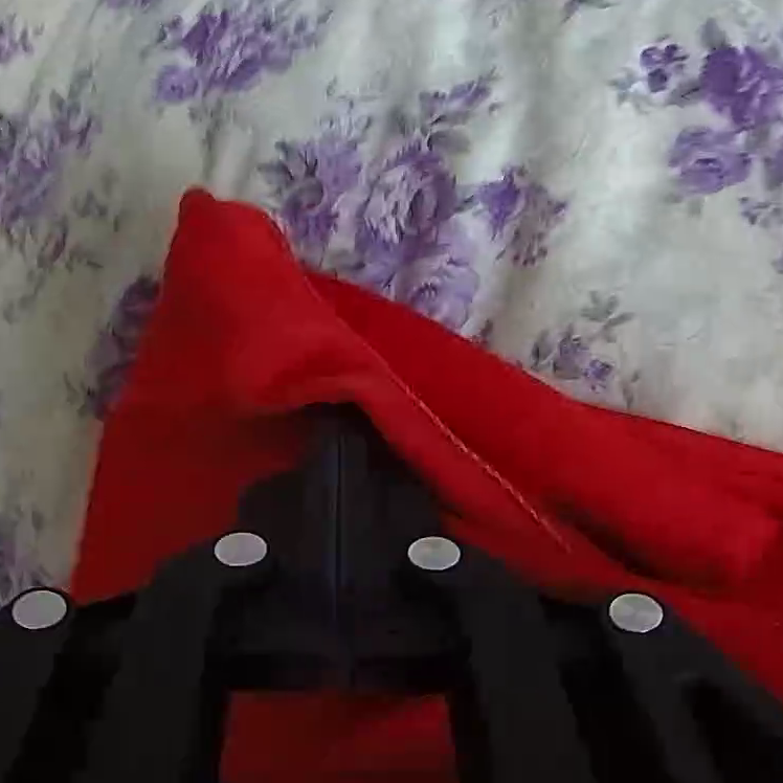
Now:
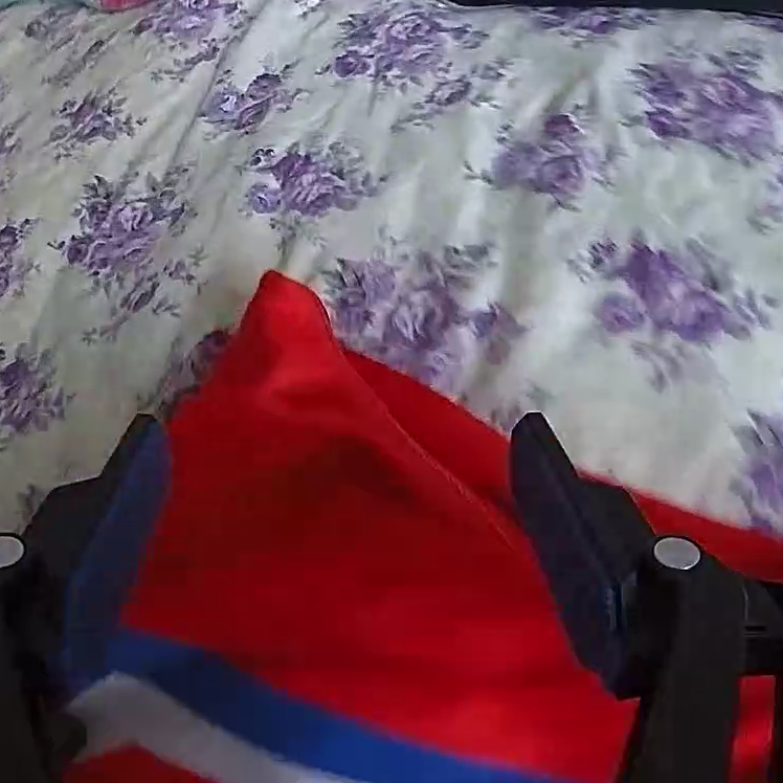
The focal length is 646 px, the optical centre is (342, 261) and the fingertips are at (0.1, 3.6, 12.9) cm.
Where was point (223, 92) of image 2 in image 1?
out of view
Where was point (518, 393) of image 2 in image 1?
[570, 311]
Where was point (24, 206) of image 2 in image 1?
out of view
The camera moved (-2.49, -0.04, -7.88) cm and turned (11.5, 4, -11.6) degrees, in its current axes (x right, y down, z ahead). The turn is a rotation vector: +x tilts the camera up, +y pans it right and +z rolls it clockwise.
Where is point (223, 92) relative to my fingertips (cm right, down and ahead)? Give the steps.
Same point in image 1: out of view, so can't triangulate
Depth ~ 33.5 cm
Right of the camera ~ -6.4 cm
Down from the camera ~ -9.1 cm
Offset = (right, down, depth) - fingertips = (-6.4, -9.1, 33.5) - (0.1, 3.6, 12.9) = (-6.5, -12.7, 20.6) cm
Between the fingers? no
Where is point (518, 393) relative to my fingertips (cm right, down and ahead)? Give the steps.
Same point in image 1: (570, 311)
Lens distortion: small
Without the rotation = (570, 311) rotated by (-11.5, -4, 11.6) degrees = (501, 484)
Disparity in y = 484 - 393 = 91 px
Pixels from centre = 484 - 261 = 223 px
Depth = (focal length * move down - pixels from centre * move ahead) / disparity = (646 * (-0.04) - 223 * (-7.88)) / 91 = (-25.84 - (-1757.24)) / 91 = 1731.4 / 91 = 19.0 cm
Right of the camera ~ 5.4 cm
Down from the camera ~ 4.0 cm
Offset = (right, down, depth) - fingertips = (5.4, 4.0, 19.0) - (0.1, 3.6, 12.9) = (5.3, 0.4, 6.1) cm
Between the fingers? no
